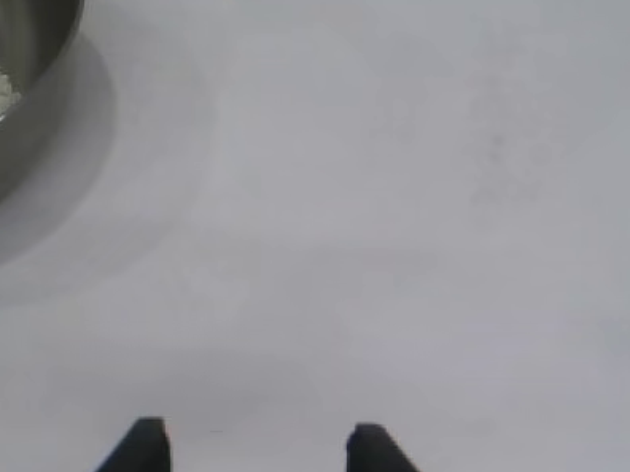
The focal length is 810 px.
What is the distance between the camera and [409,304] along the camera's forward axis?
0.327m

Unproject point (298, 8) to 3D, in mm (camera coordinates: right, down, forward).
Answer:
(-9, -116, 423)

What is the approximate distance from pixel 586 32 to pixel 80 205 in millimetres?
258

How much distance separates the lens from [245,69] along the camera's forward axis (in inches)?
15.66

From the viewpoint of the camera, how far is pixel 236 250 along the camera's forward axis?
339mm

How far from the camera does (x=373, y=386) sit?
1.005 ft

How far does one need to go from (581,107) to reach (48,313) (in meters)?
0.255

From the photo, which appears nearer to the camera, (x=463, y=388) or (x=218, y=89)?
(x=463, y=388)

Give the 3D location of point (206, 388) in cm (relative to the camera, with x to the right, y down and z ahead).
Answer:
(-4.1, 5.8, 30.4)

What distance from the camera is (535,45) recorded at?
1.346 ft

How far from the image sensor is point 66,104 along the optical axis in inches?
15.00

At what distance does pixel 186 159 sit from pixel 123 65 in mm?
68

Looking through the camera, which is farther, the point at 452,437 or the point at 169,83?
the point at 169,83

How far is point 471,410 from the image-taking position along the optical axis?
0.991ft

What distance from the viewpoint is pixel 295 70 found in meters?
0.398

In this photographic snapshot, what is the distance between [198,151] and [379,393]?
139 millimetres

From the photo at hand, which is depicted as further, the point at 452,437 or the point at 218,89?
the point at 218,89

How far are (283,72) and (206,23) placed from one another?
53mm

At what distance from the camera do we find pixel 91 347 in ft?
1.023

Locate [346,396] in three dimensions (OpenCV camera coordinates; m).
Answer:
(0.012, 0.060, 0.304)

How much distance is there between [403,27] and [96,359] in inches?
8.86
